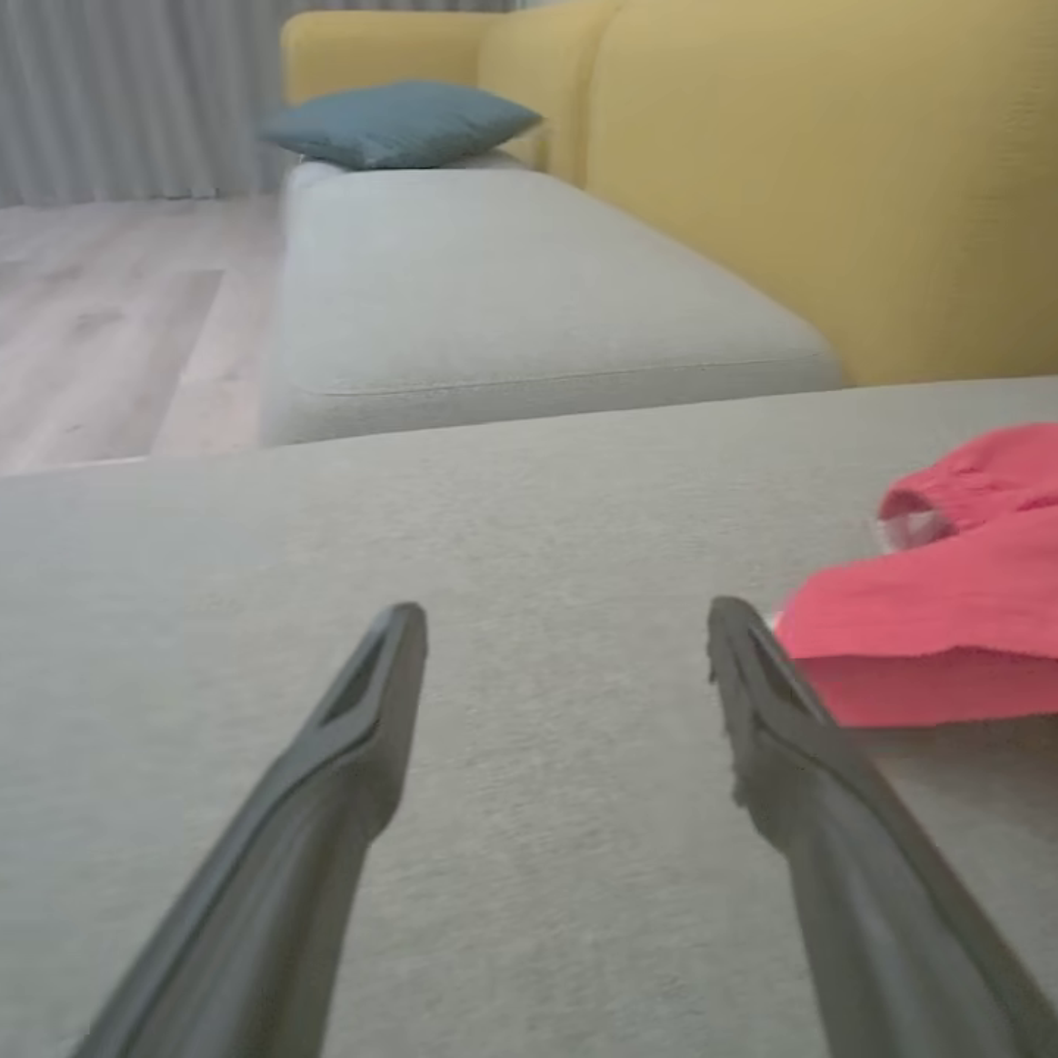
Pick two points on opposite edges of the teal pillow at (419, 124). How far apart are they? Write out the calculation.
Physical span: about 61.0 cm
Edge pixels: (266, 128), (536, 122)
Span in the image = sqrt((536 - 266)^2 + (128 - 122)^2) = 270 px
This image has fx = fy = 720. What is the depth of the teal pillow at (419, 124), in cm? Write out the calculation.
Distance from the camera = focal length * physical span / span in the image = 720 * 61.0 / 270 = 162.7 cm
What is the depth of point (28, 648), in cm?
27.6
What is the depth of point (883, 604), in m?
0.227
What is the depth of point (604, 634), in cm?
27.9
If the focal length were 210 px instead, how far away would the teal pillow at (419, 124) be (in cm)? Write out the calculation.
Distance from the camera = focal length * physical span / span in the image = 210 * 61.0 / 270 = 47.4 cm
